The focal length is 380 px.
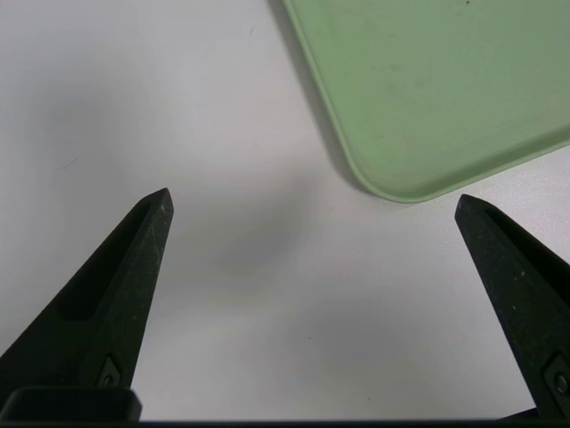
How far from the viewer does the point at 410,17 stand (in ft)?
0.666

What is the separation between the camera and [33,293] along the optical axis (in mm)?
234

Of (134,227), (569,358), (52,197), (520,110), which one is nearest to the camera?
(569,358)

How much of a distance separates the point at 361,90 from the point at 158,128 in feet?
0.380

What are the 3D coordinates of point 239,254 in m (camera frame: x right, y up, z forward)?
(-0.027, -0.023, 0.224)

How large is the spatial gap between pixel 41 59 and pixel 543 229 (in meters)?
0.301

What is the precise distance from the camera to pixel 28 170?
226 millimetres

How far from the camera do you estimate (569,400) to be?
0.075 meters

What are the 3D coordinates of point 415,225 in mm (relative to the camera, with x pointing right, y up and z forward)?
(74, -7, 216)

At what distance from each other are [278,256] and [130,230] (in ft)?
0.429

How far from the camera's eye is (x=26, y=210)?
0.750ft

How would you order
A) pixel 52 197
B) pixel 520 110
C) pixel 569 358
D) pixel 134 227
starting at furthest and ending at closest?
pixel 52 197, pixel 520 110, pixel 134 227, pixel 569 358

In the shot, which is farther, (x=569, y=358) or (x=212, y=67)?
(x=212, y=67)

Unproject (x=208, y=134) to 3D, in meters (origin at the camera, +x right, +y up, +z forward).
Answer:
(-0.044, 0.045, 0.217)

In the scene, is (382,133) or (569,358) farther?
(382,133)

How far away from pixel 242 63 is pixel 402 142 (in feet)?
0.323

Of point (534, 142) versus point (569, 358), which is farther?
point (534, 142)

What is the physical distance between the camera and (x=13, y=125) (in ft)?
0.732

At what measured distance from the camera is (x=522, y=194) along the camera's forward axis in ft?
0.693

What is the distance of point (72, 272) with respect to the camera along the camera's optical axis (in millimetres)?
232

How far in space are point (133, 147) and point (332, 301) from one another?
0.479 feet

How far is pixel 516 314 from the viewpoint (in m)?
0.092
